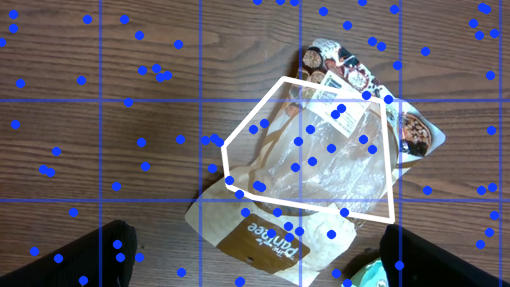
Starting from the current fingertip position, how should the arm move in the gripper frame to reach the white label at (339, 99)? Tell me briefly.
You'd move 0.070 metres right, 0.011 metres up and 0.141 metres forward.
